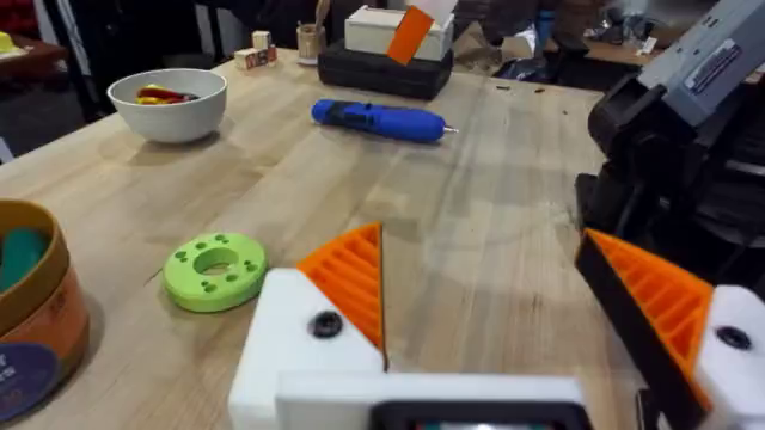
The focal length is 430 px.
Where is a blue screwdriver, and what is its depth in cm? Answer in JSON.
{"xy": [399, 123], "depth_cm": 62.9}
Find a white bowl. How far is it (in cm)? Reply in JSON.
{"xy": [176, 123], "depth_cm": 56.3}
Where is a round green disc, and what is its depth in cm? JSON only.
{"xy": [213, 270], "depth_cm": 40.3}
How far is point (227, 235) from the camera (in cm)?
41.6
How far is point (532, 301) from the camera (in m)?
0.393
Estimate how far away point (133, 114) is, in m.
0.547
